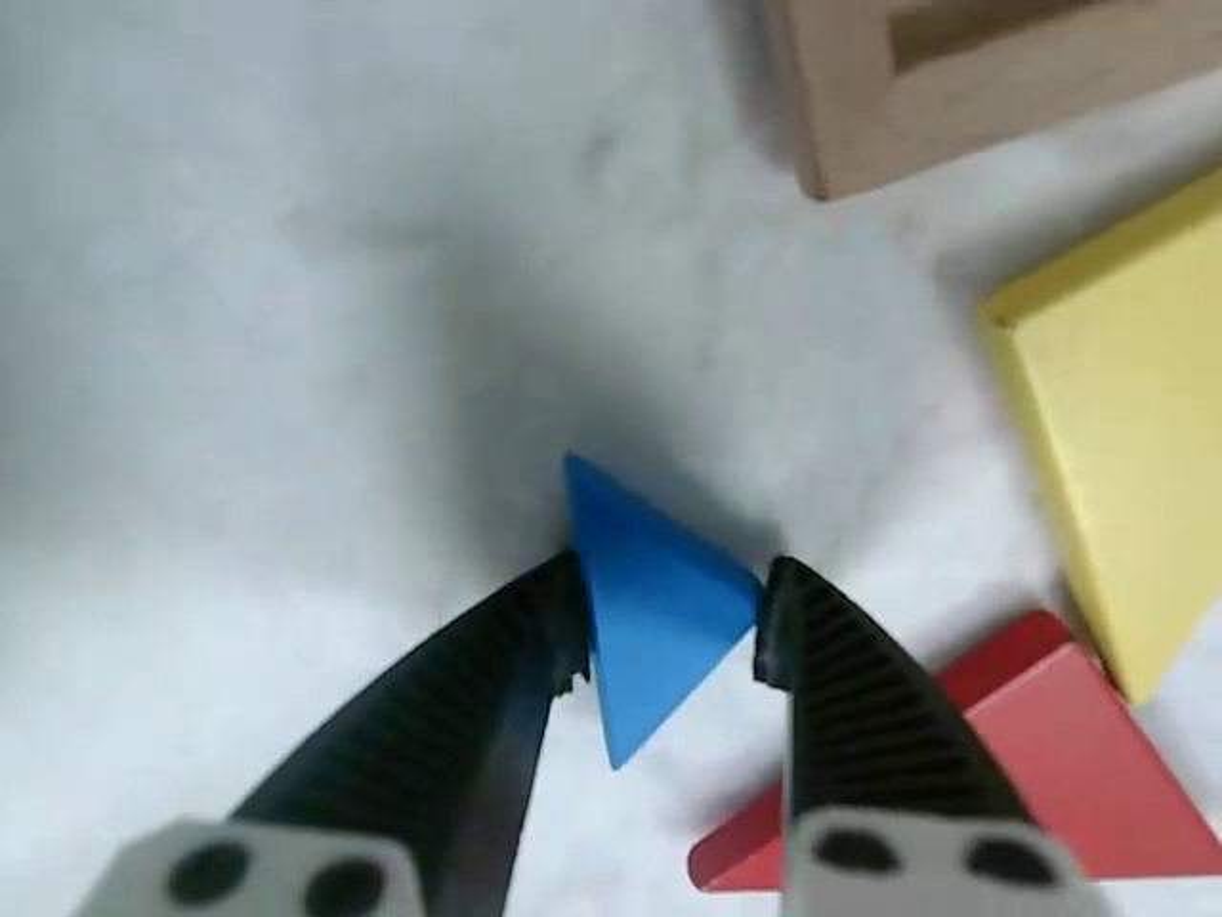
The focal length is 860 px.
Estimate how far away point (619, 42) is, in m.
0.09
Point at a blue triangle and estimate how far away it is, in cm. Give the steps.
Location: (646, 619)
Endpoints: (590, 613), (761, 586)
Apparent size = sqrt((761 - 590)^2 + (613 - 586)^2) = 173 px
Actual size ≈ 2.3 cm
Distance from the camera = focal length * actual size / apparent size = 860 * 2.3 / 173 = 11.4 cm
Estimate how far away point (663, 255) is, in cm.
9.9
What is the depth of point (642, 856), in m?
0.14
